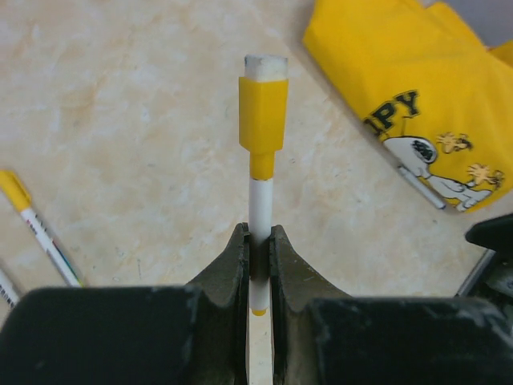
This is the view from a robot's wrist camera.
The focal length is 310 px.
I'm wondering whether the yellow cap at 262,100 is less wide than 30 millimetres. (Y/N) Y
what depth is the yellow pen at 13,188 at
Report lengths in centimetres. I'd say 27.3 centimetres.
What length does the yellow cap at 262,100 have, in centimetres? My estimate is 3.4 centimetres.
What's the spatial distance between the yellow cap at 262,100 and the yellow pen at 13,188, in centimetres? My estimate is 28.1 centimetres.
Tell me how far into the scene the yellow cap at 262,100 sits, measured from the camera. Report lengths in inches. I'd estimate 3.9 inches.
